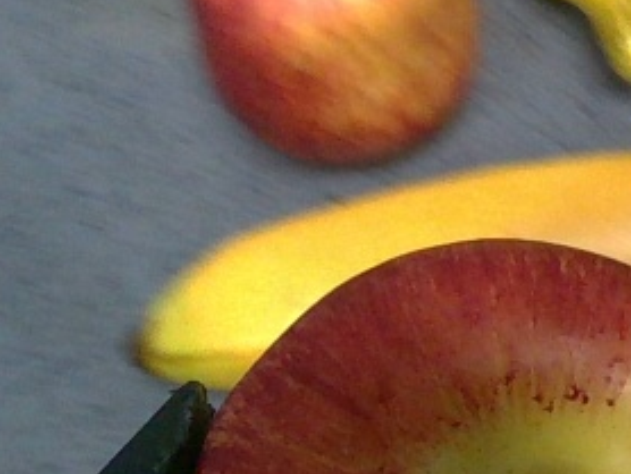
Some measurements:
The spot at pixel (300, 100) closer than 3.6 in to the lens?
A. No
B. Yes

A. No

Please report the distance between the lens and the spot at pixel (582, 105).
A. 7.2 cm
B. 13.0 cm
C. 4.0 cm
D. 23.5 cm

D. 23.5 cm

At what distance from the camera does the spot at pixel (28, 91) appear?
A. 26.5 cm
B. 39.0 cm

A. 26.5 cm

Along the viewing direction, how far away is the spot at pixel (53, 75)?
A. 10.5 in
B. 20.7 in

A. 10.5 in

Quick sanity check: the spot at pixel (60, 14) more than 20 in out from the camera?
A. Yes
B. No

B. No

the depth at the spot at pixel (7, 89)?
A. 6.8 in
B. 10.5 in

B. 10.5 in

